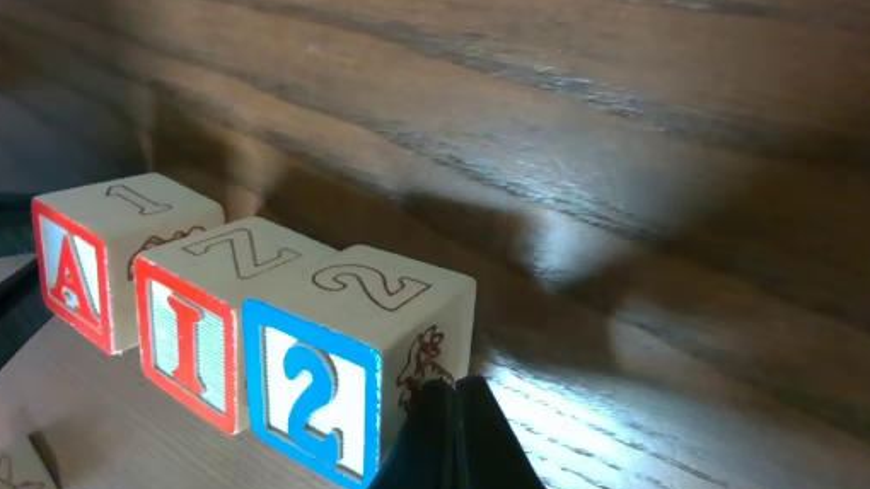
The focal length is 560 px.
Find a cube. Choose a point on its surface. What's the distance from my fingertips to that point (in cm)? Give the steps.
Where the fingertips would meet: pixel (445, 420), depth: about 9.5 cm
Cube: pixel (104, 220), depth: about 12.0 cm
Ahead = object depth - fingertip depth = 12.0 - 9.5 = 2.5 cm
Right of the fingertips: about -7.4 cm
Down from the fingertips: about -3.4 cm
Distance = sqrt(ahead^2 + right^2 + down^2) = sqrt(2.5^2 + (-7.4)^2 + (-3.4)^2) = 8.5 cm
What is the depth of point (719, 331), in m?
0.084
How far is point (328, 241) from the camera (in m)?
0.121
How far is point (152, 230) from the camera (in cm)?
12.1
